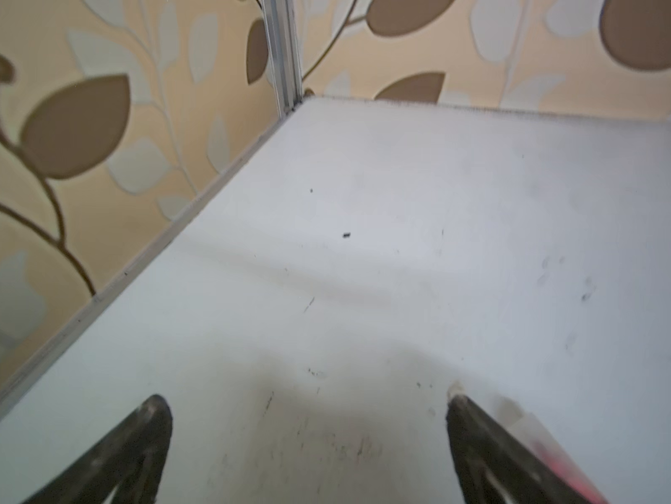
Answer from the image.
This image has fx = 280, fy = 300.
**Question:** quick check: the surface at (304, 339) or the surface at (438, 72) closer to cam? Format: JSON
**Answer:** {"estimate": "surface at (304, 339)"}

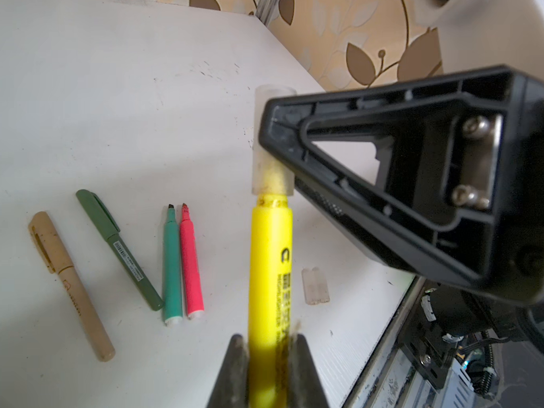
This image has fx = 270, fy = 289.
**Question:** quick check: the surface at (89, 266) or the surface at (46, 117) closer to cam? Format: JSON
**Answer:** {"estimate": "surface at (89, 266)"}

